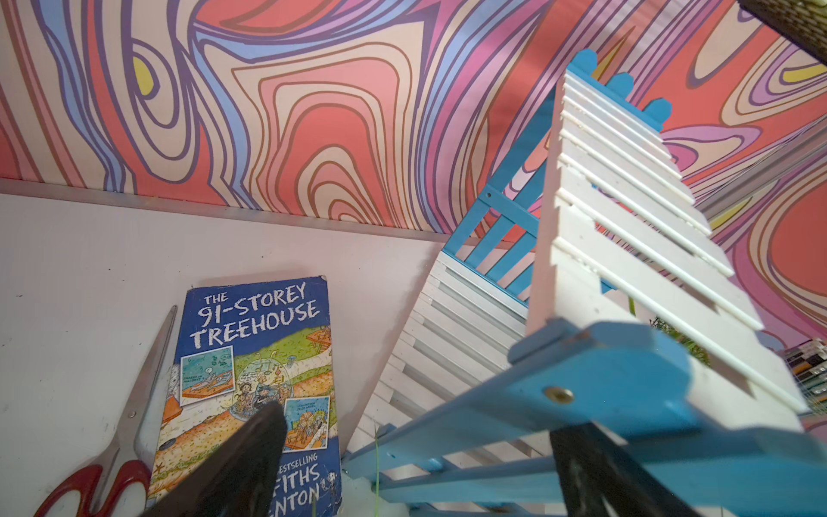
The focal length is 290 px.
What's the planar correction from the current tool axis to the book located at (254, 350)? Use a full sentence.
The gripper should go 0.149 m to the left and 0.109 m down.

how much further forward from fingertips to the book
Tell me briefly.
Roughly 0.140 m.

